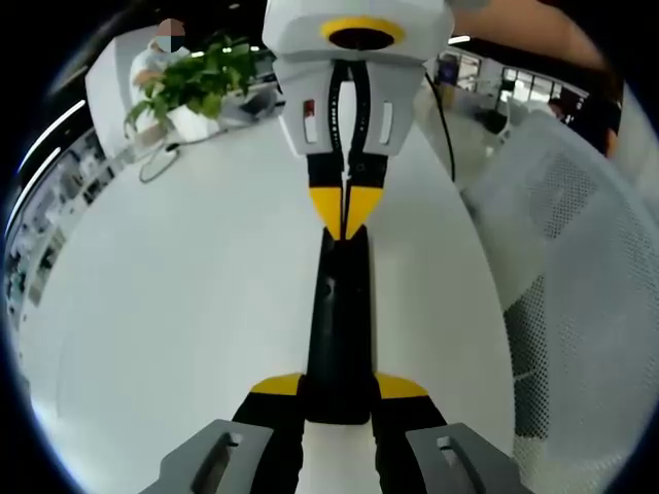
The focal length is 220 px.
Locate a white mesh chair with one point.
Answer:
[577,269]

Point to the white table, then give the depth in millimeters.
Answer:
(165,309), 150 millimeters

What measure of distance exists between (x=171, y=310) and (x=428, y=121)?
2.768 m

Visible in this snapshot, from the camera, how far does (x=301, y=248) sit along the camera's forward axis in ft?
0.603

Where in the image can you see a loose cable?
[154,165]

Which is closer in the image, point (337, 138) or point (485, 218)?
point (337, 138)

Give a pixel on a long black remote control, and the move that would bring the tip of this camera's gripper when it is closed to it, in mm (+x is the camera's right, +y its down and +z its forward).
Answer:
(338, 309), offset (1, -23, 14)

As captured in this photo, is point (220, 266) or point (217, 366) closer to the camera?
point (217, 366)

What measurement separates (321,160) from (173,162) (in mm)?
516

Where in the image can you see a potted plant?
[191,80]

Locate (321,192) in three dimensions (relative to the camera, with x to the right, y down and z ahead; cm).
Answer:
(-1.2, -4.7, 13.4)

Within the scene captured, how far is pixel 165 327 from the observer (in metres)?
0.139

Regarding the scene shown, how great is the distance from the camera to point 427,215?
20.3 cm

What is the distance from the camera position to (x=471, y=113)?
2.166 m

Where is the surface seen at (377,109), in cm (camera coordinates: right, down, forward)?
(2.1, -9.0, 10.1)

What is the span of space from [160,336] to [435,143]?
2.327 meters

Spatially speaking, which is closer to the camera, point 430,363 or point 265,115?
point 430,363

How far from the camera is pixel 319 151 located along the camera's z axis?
117 mm

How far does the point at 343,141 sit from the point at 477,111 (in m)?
3.329

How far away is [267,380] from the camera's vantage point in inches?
3.43

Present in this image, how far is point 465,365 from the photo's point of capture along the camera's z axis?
119 mm

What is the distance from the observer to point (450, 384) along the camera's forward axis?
113 millimetres
